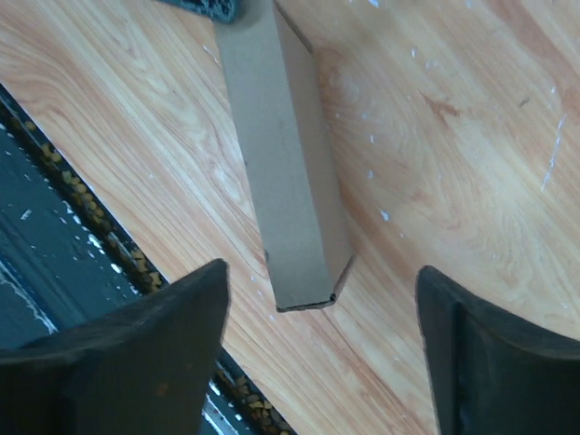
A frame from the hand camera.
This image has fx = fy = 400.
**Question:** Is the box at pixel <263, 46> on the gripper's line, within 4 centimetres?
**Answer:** No.

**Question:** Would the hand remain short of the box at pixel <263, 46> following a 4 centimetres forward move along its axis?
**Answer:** Yes.

